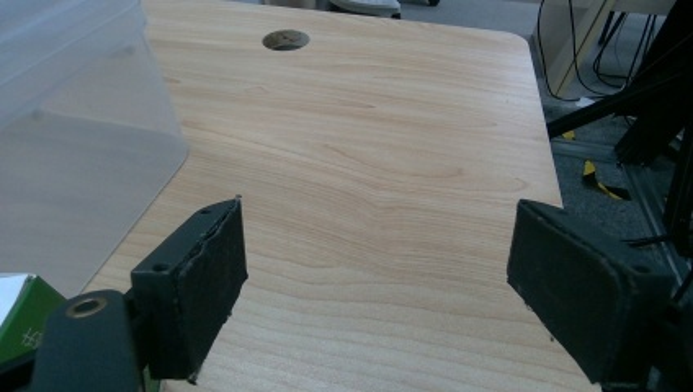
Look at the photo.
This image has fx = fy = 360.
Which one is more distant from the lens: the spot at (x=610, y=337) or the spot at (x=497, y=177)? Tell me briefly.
The spot at (x=497, y=177) is farther.
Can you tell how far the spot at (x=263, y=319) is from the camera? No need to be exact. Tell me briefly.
About 7 inches from the camera.
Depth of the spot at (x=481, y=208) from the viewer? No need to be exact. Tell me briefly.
I'd estimate 9 inches.
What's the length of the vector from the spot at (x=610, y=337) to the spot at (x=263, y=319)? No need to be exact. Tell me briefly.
About 6 inches apart.
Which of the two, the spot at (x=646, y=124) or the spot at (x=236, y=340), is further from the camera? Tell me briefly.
The spot at (x=646, y=124) is further away.
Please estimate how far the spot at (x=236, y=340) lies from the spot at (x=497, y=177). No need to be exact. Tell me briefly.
That's roughly 7 inches.
